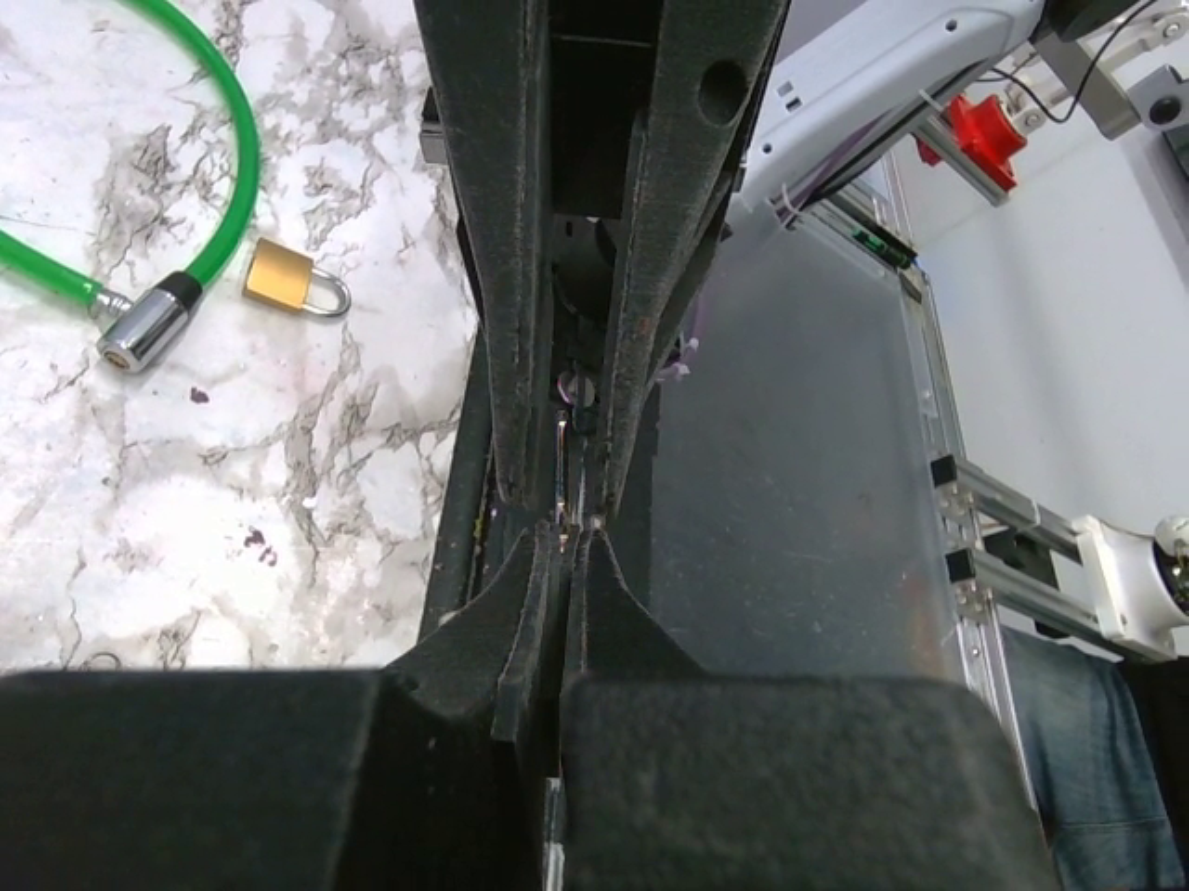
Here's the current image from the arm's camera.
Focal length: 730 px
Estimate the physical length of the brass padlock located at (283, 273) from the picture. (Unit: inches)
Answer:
2.3in.
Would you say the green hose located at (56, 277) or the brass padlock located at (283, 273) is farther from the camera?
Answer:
That's the brass padlock.
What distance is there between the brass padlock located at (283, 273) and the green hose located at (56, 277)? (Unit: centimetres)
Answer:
Looks like 10.6cm.
